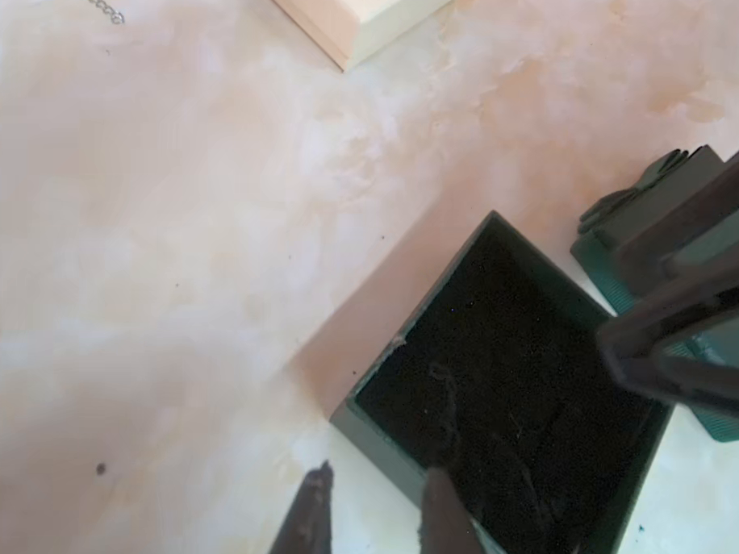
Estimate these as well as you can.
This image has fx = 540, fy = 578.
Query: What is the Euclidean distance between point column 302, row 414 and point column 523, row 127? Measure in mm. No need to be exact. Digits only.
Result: 154
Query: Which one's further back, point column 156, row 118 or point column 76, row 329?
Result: point column 156, row 118
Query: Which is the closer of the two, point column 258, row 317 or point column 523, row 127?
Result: point column 258, row 317
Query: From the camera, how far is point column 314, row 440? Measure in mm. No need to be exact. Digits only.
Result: 183
